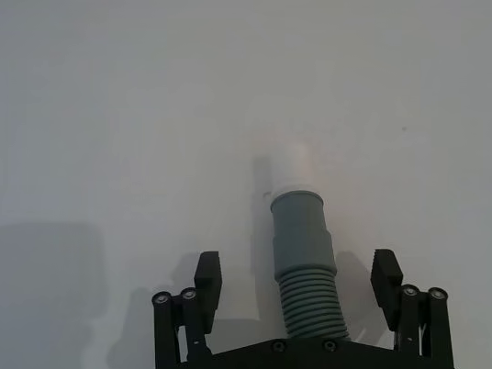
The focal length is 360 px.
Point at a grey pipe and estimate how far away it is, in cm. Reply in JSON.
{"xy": [303, 294], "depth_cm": 15.1}
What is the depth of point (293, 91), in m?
0.220
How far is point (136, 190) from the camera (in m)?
0.192
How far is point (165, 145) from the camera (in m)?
0.204
